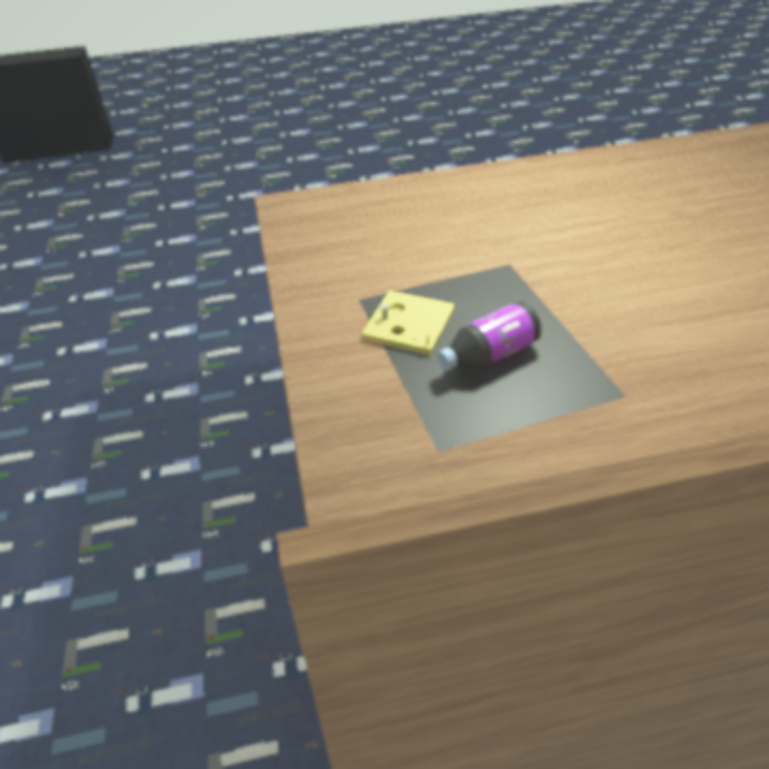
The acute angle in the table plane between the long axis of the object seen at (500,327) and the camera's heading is 60 deg.
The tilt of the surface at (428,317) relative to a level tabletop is 0 deg.
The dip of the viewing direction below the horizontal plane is 44 deg.
